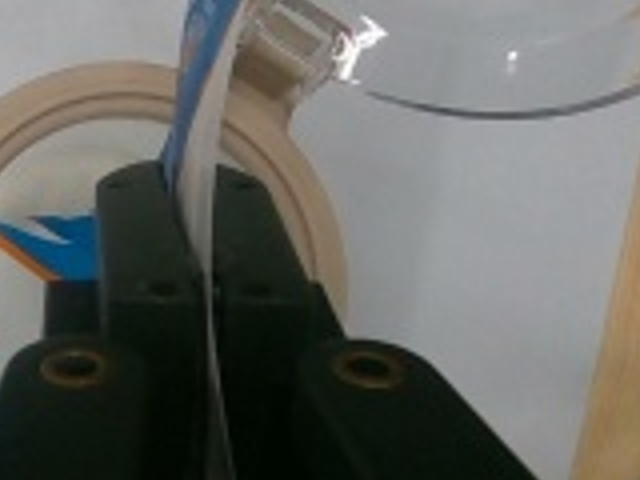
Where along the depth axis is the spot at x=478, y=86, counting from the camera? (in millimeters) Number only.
144
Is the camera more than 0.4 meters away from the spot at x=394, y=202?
No.
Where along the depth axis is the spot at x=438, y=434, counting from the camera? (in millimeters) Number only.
72
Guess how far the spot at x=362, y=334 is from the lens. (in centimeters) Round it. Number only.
27
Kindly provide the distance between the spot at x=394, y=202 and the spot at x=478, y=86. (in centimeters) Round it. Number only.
13
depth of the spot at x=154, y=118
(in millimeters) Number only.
156
